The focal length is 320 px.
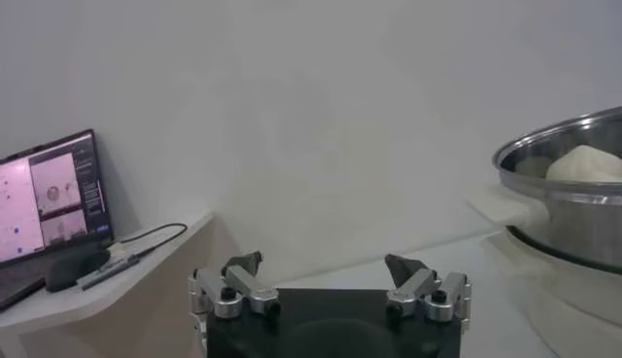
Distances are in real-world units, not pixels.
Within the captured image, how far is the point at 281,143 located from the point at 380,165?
8.32 inches

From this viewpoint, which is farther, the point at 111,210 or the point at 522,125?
the point at 111,210

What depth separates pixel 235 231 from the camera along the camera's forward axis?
73.2 centimetres

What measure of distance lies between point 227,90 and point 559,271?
2.055ft

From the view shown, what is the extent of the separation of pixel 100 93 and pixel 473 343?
867 millimetres

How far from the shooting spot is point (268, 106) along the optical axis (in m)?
0.671

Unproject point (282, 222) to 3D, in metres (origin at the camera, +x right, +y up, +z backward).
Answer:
(-0.063, -0.084, -0.708)

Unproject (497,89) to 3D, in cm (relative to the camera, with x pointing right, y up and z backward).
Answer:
(34.6, 17.5, -59.1)

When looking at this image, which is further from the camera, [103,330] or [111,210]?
[103,330]

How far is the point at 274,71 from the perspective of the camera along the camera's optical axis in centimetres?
65.7

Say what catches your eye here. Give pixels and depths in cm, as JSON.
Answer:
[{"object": "laptop", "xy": [53, 195], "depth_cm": 74.6}, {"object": "steamer", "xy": [573, 195], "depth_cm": 26.2}]

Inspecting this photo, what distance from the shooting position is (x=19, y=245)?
2.454ft

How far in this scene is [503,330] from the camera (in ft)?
1.353

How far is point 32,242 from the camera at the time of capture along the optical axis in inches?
29.24

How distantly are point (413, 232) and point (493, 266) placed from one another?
0.524 feet

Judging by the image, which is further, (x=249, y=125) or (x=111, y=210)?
(x=111, y=210)

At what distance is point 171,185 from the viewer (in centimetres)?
74.0

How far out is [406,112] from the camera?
2.055ft
